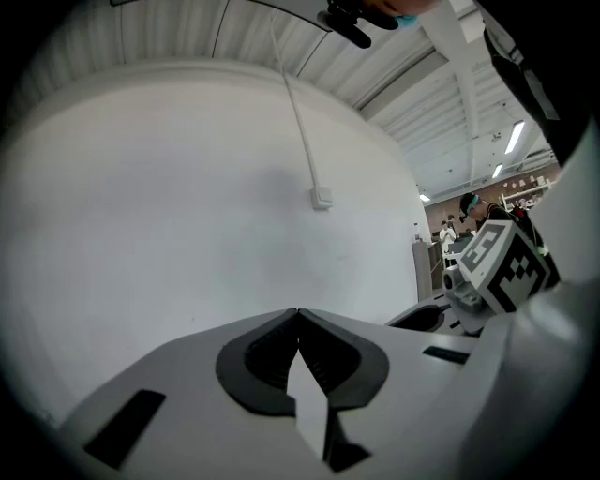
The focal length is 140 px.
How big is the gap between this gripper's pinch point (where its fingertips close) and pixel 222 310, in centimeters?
36.2

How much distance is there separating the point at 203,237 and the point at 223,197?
0.460 feet

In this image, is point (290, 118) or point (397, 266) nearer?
point (290, 118)

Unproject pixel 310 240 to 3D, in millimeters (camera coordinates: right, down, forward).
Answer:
(51, 4, 538)

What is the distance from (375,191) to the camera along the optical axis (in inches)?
34.01

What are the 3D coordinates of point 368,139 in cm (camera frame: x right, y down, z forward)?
(64.8, -91.1, 104.7)

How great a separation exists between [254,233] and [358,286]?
52.5cm

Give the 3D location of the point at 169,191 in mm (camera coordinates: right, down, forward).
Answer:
(-385, -143, 327)

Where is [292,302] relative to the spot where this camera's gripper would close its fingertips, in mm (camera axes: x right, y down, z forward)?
(-23, 162, 349)

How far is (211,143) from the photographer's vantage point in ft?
1.337

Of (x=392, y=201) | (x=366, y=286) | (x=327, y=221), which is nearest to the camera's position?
(x=327, y=221)

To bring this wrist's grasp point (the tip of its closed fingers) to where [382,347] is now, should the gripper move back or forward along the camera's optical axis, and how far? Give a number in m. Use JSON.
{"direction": "back", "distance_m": 0.061}

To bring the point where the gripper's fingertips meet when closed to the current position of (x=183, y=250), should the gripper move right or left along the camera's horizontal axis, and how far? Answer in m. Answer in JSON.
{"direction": "left", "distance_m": 0.325}

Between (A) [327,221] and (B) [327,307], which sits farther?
(A) [327,221]

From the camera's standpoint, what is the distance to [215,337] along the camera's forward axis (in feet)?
0.204

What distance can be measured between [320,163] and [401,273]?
3.014ft

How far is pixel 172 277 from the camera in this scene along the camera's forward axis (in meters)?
0.305

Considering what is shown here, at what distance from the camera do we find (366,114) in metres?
1.150

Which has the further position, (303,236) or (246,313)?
(303,236)

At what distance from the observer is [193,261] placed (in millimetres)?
341

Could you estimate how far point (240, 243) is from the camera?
413mm

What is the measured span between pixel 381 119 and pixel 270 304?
224.3 centimetres

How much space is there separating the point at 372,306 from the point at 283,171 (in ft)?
2.570

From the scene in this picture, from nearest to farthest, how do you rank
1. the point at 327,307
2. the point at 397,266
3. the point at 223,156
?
the point at 223,156
the point at 327,307
the point at 397,266

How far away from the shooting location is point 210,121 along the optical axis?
0.412m

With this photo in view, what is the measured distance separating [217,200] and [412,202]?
5.796 feet

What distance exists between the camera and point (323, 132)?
0.722 meters
